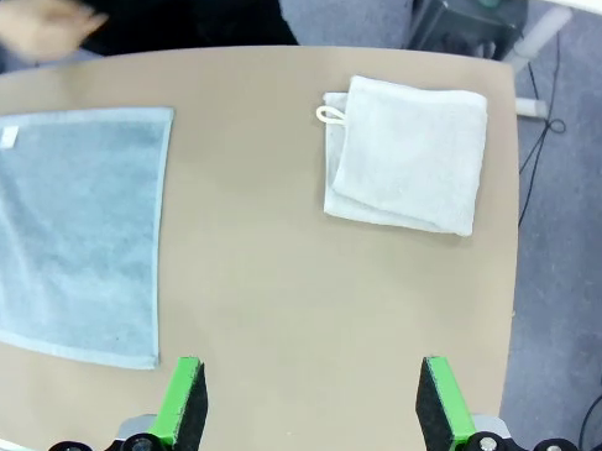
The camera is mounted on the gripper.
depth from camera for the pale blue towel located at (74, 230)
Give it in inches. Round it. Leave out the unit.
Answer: 22
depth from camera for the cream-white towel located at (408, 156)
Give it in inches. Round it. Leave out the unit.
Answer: 20
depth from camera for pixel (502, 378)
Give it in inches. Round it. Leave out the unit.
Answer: 20
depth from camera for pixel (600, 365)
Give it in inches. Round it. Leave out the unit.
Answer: 52
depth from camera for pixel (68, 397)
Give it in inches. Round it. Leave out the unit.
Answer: 22
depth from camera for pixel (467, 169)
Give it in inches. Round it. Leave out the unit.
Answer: 20
